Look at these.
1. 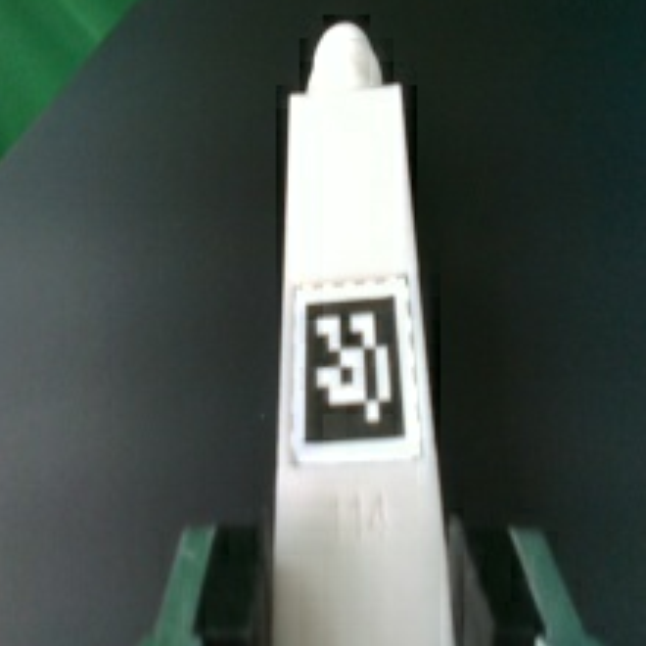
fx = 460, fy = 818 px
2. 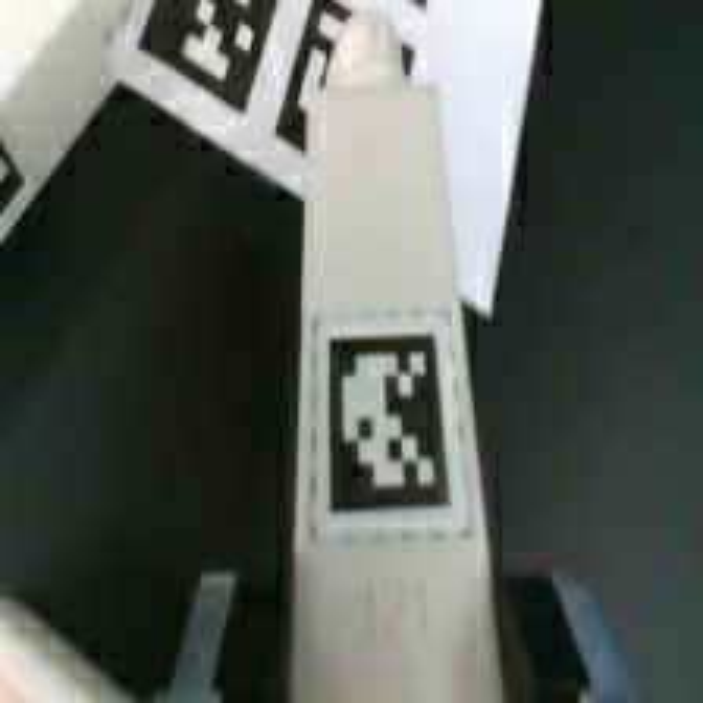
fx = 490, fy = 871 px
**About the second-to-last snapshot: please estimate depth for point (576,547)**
approx. 0.112 m

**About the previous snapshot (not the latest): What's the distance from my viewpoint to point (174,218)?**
approx. 0.162 m

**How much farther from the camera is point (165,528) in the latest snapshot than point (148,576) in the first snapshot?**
0.055 m

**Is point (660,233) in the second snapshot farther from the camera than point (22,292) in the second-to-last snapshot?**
yes

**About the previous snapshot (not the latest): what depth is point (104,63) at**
approx. 0.199 m

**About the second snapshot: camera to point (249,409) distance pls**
approx. 0.184 m

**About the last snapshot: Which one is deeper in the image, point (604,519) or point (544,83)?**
point (544,83)

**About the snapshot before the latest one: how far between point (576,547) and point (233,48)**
approx. 0.161 m

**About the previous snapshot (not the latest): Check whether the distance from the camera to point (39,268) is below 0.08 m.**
no

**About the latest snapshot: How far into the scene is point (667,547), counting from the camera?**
approx. 0.191 m

